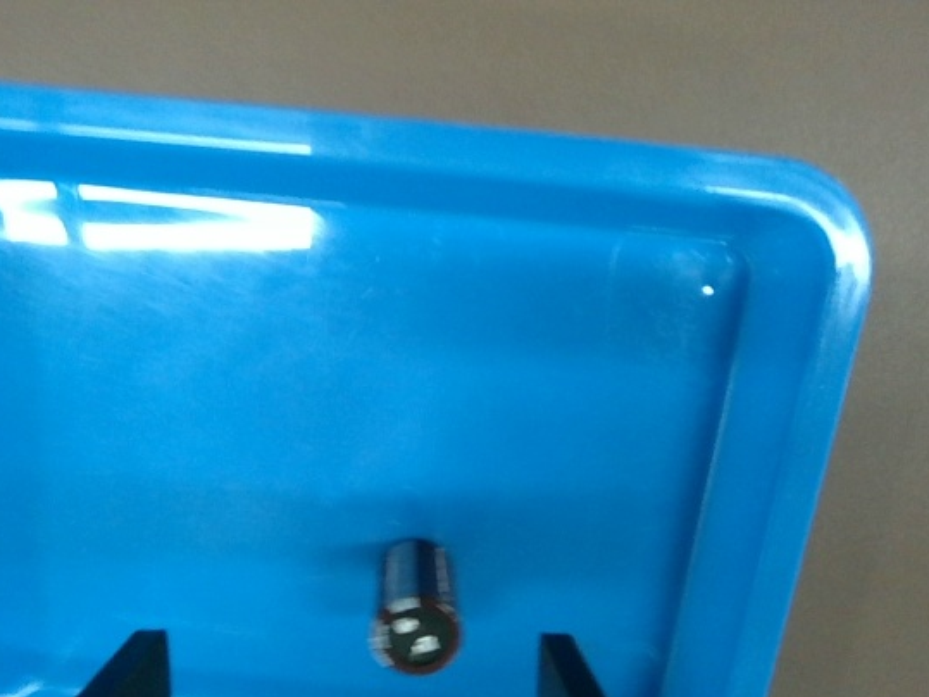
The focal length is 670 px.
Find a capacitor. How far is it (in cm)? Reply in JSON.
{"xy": [417, 606], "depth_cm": 21.9}
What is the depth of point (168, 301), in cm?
24.1
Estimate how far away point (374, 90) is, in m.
0.23
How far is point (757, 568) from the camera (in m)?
0.24
